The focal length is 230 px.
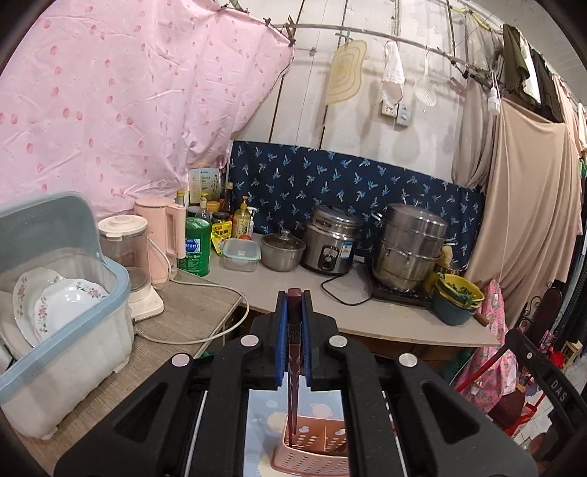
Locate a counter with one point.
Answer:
[294, 282]

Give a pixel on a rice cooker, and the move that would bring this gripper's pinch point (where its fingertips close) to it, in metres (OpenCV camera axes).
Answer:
(332,245), offset (0.153, -0.004, 0.763)

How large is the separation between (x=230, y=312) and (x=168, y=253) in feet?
0.829

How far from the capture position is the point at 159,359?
0.351 m

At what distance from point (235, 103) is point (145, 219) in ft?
2.373

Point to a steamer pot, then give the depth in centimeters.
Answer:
(411,250), 75.6 centimeters

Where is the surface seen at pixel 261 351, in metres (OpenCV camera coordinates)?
(-0.012, 0.041, 0.074)

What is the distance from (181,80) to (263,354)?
34.79 inches

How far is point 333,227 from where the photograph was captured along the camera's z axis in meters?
0.891

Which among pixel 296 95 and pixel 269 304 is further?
pixel 296 95

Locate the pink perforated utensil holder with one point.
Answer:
[315, 451]

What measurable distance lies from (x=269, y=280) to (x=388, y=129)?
1002 millimetres

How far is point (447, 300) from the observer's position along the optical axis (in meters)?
0.696

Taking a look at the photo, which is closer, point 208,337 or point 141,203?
point 208,337

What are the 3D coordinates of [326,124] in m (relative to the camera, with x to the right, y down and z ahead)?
(0.175, -0.619, 1.118)

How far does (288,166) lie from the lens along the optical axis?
1.118 m

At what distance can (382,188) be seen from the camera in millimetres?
1053

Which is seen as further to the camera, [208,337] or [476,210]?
[476,210]

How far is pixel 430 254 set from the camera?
0.754m

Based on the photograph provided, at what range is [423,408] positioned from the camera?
1.50 inches

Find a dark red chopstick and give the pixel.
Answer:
(292, 396)

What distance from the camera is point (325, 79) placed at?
40.97 inches
